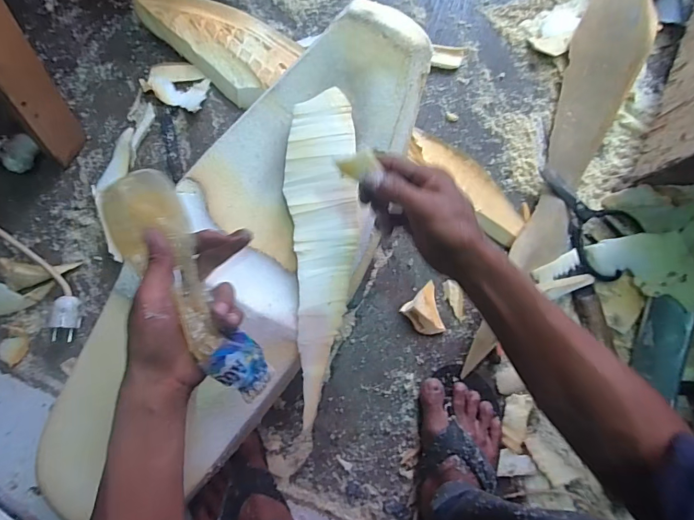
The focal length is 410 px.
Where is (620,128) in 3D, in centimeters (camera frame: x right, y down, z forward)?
(43.7, -21.2, 68.0)

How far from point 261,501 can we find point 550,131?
67.6 centimetres

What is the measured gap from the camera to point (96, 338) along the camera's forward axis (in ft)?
1.498

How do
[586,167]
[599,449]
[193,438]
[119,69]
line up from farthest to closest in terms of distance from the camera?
1. [586,167]
2. [119,69]
3. [193,438]
4. [599,449]

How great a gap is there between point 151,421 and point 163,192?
0.188m

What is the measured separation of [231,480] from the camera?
1.707ft

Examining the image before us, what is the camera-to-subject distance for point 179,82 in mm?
600

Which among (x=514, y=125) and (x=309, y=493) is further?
(x=514, y=125)

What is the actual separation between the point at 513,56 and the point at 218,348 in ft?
2.143

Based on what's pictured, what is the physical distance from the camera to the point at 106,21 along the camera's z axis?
1.973ft

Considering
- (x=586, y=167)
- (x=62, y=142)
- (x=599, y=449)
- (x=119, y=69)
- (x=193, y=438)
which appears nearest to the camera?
(x=599, y=449)

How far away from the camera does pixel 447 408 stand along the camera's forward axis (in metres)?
0.587

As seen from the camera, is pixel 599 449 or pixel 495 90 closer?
pixel 599 449

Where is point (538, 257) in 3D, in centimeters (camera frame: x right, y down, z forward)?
(26.8, -0.5, 59.8)

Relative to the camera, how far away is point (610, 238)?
64.5 cm

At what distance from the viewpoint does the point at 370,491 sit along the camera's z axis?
582 mm

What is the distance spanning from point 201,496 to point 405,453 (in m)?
0.278

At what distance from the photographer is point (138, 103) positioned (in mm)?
594

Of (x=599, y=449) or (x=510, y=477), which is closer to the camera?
(x=599, y=449)

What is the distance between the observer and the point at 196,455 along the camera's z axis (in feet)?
1.477

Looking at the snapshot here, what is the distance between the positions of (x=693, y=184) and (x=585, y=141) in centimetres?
15.2

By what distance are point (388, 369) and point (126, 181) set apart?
1.409 ft

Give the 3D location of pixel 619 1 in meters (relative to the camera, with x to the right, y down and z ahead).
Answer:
(0.414, -0.395, 0.641)
